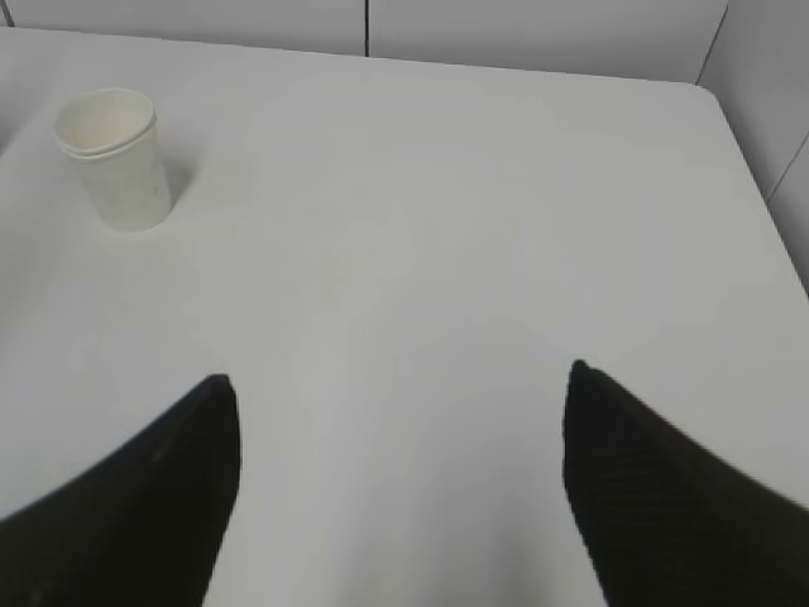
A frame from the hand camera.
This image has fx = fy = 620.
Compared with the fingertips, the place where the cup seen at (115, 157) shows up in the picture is higher.
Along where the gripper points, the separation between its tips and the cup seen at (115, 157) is 33.6cm.
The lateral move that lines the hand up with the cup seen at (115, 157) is 19.2cm to the left.
